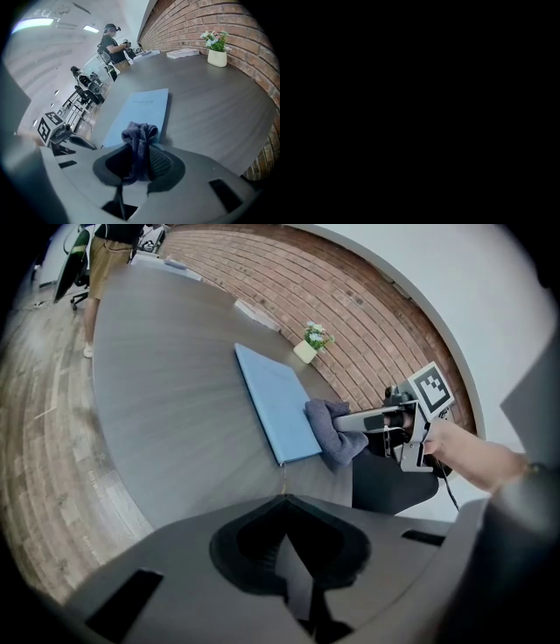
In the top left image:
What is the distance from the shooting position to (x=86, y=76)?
4.949 feet

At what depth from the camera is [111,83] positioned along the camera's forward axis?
3.644 m

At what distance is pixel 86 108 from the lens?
268.9cm

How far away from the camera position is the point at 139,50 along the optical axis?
2884 mm

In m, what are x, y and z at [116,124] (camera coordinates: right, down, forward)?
(-0.072, 0.043, 0.198)

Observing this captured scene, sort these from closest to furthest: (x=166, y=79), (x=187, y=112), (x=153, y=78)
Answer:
(x=187, y=112) → (x=166, y=79) → (x=153, y=78)

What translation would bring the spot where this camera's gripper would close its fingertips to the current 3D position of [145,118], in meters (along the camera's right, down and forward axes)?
(0.023, -0.034, 0.059)

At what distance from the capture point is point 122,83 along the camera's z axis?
1.444ft

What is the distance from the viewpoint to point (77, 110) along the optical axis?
98.53 inches

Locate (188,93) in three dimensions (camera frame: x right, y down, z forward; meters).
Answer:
(0.141, -0.050, 0.162)

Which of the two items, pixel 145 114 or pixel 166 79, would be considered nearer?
pixel 145 114

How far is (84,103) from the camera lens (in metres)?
2.545

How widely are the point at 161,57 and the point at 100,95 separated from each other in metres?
2.383

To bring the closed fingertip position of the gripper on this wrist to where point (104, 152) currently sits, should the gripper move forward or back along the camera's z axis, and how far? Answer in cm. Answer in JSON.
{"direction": "back", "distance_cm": 4.1}

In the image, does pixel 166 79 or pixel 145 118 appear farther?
pixel 166 79

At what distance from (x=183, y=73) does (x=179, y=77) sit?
0.131 feet

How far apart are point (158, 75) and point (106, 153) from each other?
354 millimetres

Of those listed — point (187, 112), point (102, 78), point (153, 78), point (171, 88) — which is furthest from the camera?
point (102, 78)

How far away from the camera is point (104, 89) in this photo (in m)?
3.530

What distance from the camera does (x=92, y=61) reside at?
326.7cm

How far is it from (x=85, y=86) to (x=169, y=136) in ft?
7.782

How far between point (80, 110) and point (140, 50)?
14.363ft

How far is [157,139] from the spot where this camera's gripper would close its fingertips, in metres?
0.046

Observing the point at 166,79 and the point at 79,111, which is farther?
the point at 79,111

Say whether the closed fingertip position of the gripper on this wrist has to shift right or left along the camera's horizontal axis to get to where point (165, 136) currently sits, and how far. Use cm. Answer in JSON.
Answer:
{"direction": "right", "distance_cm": 6.0}

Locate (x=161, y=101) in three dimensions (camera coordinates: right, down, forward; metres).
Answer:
(0.061, -0.025, 0.174)

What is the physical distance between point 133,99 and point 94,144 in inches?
8.57
